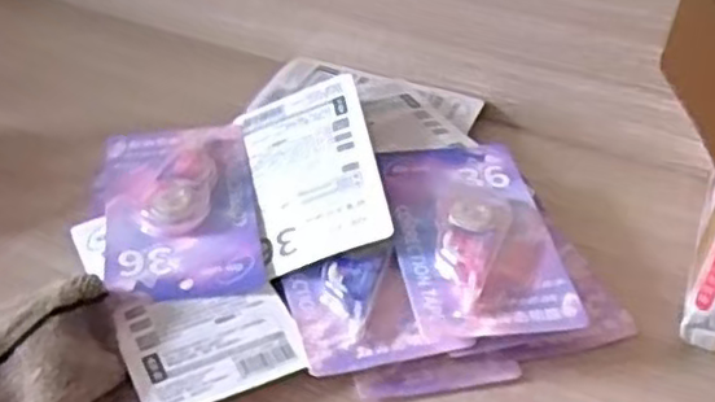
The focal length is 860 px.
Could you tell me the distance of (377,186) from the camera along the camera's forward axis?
0.537m

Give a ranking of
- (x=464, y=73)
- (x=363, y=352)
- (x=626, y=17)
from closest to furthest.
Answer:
(x=363, y=352) → (x=626, y=17) → (x=464, y=73)

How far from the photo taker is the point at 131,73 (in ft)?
2.884

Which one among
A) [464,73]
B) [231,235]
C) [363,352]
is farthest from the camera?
[464,73]

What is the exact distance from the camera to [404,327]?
0.490 m

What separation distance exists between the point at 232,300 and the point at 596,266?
0.775 ft

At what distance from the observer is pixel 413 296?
1.610 feet

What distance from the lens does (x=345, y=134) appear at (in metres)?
0.579

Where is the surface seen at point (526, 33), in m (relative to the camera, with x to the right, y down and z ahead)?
(0.124, -0.123, 0.635)

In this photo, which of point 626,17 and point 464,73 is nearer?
point 626,17

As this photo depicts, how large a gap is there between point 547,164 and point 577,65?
0.252 feet

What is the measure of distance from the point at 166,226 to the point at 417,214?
0.159m

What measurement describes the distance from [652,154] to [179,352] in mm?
390

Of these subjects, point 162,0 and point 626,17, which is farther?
point 162,0

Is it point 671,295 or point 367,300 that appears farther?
point 671,295

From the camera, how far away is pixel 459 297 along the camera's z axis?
1.610 ft

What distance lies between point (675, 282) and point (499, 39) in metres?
0.215

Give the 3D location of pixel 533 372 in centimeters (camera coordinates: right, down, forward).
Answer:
(10.0, 9.8, 49.9)

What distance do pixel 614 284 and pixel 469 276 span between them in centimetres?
11.5

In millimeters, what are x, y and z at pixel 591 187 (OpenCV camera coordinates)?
(170, -10, 637)

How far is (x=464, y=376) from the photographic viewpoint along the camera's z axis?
49.2cm

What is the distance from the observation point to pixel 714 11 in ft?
1.812

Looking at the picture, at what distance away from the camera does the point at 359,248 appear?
1.685 ft
